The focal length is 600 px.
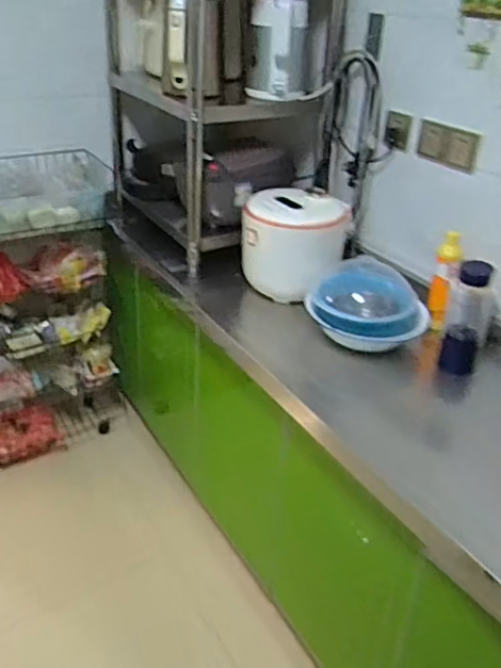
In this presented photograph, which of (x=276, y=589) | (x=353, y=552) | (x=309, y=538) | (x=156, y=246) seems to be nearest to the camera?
(x=353, y=552)

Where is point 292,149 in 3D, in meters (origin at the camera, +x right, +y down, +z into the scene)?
(0.122, -0.534, 1.674)

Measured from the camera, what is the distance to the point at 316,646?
4.782 ft

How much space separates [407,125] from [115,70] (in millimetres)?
914

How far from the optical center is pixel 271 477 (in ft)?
4.867

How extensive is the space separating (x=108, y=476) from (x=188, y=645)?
765 millimetres

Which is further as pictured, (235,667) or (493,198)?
(235,667)

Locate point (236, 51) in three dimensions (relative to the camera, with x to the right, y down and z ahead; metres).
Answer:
(-0.043, -0.837, 1.686)

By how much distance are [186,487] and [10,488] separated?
589 mm

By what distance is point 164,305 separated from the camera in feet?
6.162

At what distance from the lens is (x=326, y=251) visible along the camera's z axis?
142.3 cm

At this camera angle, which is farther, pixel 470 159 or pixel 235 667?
pixel 235 667

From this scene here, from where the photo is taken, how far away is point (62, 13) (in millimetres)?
1712

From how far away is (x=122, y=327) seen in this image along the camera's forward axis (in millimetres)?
1961

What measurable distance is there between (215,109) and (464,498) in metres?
1.154

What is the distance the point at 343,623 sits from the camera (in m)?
1.345

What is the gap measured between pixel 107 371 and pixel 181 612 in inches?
29.79

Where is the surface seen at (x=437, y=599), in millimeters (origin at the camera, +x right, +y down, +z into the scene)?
(309, 432, 1032)

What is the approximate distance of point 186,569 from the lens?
1.841 m

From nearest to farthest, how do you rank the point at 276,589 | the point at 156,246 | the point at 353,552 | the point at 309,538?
the point at 353,552
the point at 309,538
the point at 276,589
the point at 156,246

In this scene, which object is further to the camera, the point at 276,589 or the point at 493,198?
the point at 276,589

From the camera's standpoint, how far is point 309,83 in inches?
61.85

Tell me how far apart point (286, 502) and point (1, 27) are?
1.530 m
